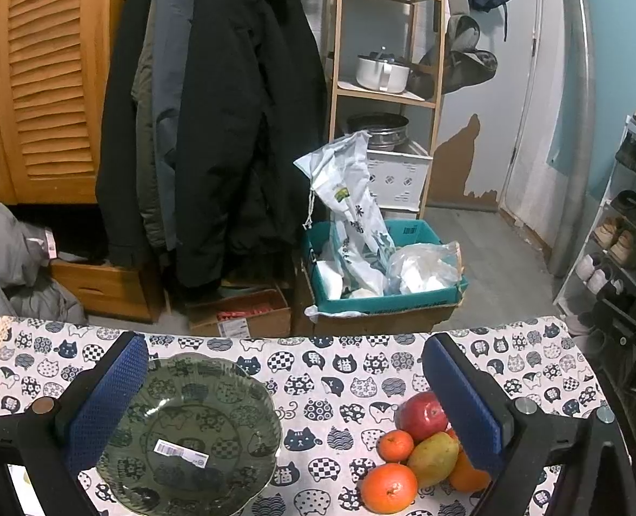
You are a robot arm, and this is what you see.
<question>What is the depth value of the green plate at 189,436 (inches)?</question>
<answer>14.9 inches</answer>
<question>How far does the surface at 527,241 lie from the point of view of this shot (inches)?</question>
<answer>66.2 inches</answer>
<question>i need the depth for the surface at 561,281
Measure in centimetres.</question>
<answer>139.0 centimetres</answer>
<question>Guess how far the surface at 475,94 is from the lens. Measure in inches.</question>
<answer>59.1 inches</answer>
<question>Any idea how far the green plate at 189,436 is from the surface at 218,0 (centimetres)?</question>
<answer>72.6 centimetres</answer>
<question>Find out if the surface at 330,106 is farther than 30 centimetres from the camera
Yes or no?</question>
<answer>Yes</answer>
